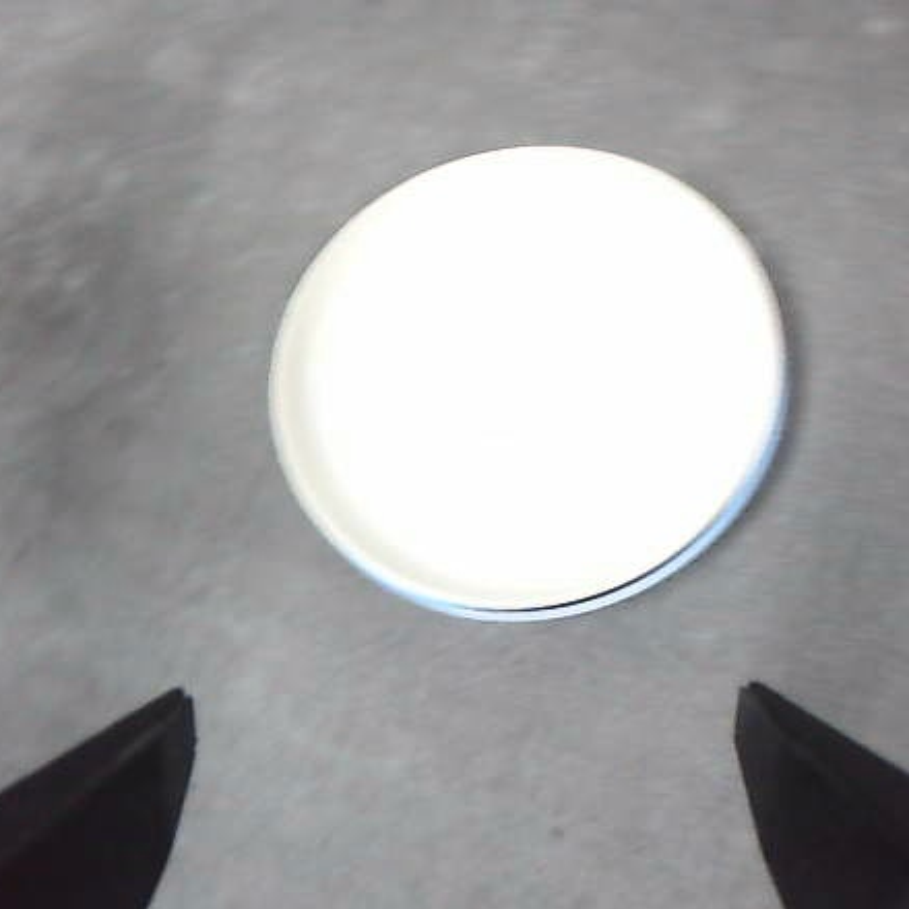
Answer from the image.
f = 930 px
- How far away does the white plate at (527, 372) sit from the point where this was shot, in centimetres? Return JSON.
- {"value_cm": 40.7}
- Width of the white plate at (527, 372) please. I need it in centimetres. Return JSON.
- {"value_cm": 21.7}
